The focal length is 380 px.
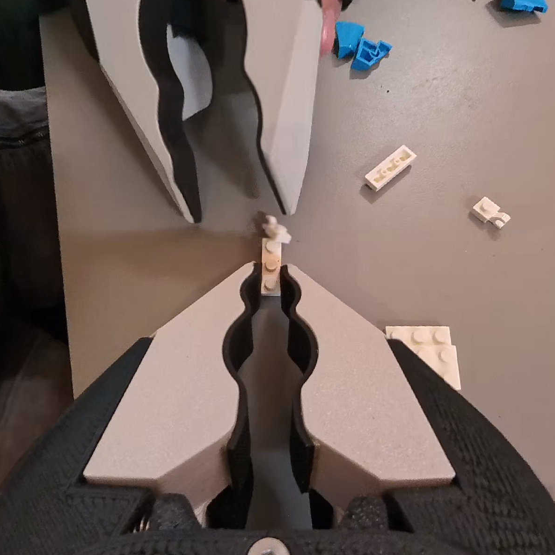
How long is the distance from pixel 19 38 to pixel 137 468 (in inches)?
10.54

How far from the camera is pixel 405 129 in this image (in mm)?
181

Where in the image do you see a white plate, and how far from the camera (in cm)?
[390, 166], 17.1 cm

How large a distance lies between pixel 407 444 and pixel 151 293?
121 millimetres

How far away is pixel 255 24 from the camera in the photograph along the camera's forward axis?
0.392 feet

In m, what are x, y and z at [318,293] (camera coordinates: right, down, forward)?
(0.012, 0.005, 0.114)

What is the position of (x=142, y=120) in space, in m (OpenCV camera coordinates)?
(-0.050, -0.057, 0.141)

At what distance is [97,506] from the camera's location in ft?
0.19

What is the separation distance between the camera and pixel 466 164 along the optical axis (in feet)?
0.57

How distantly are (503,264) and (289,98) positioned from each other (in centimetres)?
10.7

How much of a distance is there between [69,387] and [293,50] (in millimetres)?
271

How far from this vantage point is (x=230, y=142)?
183 millimetres

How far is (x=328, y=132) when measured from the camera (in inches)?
7.17

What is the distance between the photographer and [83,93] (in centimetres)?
19.6

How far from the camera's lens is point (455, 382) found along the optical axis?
0.13m
